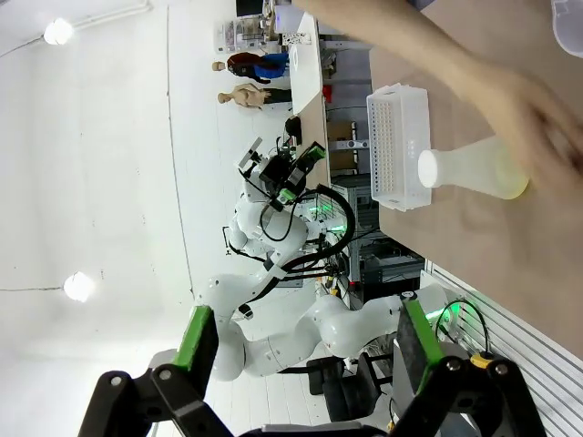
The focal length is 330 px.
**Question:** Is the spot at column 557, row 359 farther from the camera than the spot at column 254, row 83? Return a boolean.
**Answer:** false

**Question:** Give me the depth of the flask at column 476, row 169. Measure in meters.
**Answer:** 0.37 metres

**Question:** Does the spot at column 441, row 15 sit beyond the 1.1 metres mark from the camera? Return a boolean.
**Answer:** false

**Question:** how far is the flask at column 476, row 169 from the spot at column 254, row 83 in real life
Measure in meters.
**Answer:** 4.55 metres

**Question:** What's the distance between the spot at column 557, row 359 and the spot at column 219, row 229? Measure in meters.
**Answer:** 4.67 metres

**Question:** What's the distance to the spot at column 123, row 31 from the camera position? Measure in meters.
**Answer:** 3.96 metres

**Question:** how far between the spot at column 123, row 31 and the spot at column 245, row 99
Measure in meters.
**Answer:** 2.34 metres

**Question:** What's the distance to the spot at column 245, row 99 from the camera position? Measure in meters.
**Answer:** 4.16 metres

